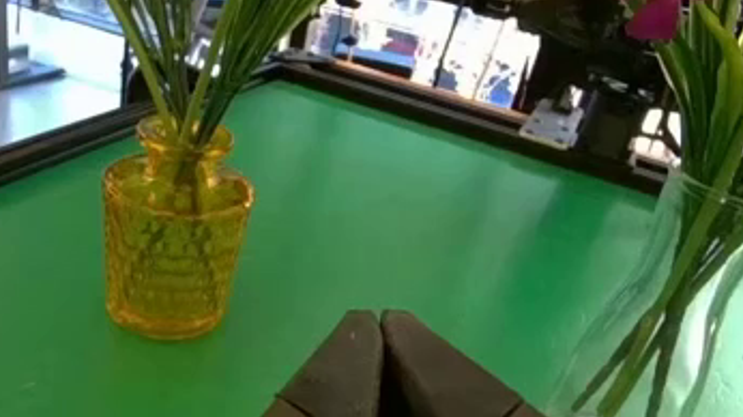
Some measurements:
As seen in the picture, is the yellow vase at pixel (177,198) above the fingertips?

Yes.

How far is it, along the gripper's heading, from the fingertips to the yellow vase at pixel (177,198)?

204 mm ahead.

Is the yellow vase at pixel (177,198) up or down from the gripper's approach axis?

The gripper should go down.

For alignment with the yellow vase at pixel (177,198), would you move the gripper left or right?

Going by the photo, left.

